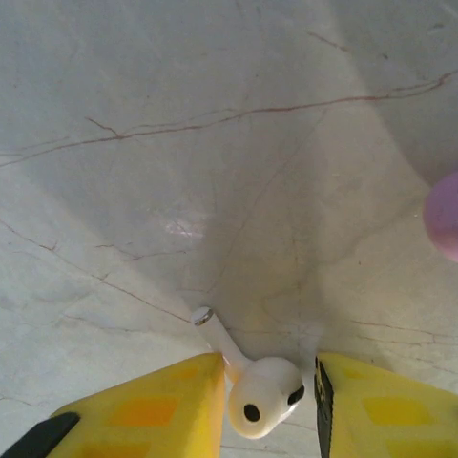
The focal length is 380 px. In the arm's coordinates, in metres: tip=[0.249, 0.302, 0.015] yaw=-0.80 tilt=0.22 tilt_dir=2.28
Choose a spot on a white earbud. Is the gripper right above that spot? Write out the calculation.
White earbud: pixel (266, 391)
Going straight down, the gripper lands at: (269, 371)
Gap right in the image ≈ 0.001 m
Gap up in the image ≈ -0.001 m
Image right, in the arm's axes = (cos(yaw), sin(yaw)) = (cos(-0.80), sin(-0.80)) = (0.697, -0.717)
Image up, in the arm's axes = (-sin(yaw), cos(yaw)) = (0.717, 0.697)
Move = gap right × image right + gap up × image up = 0.001 × (0.697, -0.717) + (-0.001) × (0.717, 0.697) = (0.000, -0.001) m
Goal = tip + move = (0.249, 0.302) + (0.000, -0.001) = (0.249, 0.301) m
Distance to move = √(0.000² + (-0.001)²) = 0.001 m
Lined up (within 0.02 m)? 0.001 < 0.02, so yes
